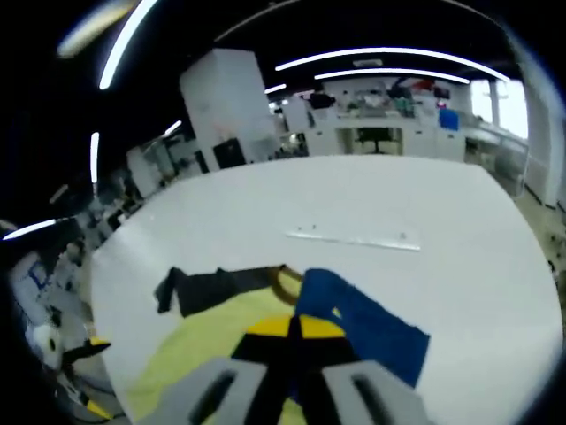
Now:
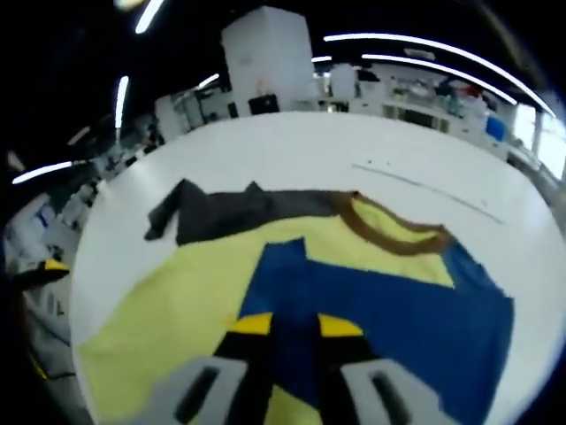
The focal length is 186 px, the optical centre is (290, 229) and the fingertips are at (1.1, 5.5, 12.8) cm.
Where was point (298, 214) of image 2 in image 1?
[248, 288]
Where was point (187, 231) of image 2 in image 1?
[186, 306]
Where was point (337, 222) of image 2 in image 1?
[270, 291]
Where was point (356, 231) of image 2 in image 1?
[280, 297]
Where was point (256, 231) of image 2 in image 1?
[227, 302]
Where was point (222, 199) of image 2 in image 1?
[201, 280]
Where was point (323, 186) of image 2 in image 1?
[264, 263]
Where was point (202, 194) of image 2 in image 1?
[187, 277]
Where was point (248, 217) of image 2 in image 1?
[220, 293]
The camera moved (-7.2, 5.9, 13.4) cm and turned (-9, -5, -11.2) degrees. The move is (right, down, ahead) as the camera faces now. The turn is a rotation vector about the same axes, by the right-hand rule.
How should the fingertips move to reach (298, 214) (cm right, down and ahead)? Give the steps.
In image 1: (248, 288)
Lens distortion: too large to triangulate
Depth by eye ≈ 20.7 cm
Right of the camera = (x − centre x) × depth ÷ focal length = (298 − 290) × 20.7 ÷ 186 = 0.9 cm
Down from the camera = (y − centre y) × depth ÷ focal length = (214 − 229) × 20.7 ÷ 186 = -1.7 cm
Offset = (right, down, depth) − fingertips = (0.9, -1.7, 20.7) − (1.1, 5.5, 12.8) = (-0.2, -7.2, 7.9) cm
Between the fingers? no
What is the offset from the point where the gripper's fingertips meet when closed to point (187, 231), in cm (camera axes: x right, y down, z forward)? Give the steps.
In image 1: (186, 306)
Lens distortion: too large to triangulate
Depth by eye ≈ 20.7 cm
Right of the camera ≈ -12.8 cm
Down from the camera ≈ 0.2 cm
Offset = (right, down, depth) − fingertips = (-12.8, 0.2, 20.7) − (1.1, 5.5, 12.8) = (-13.9, -5.3, 7.9) cm
Between the fingers? no
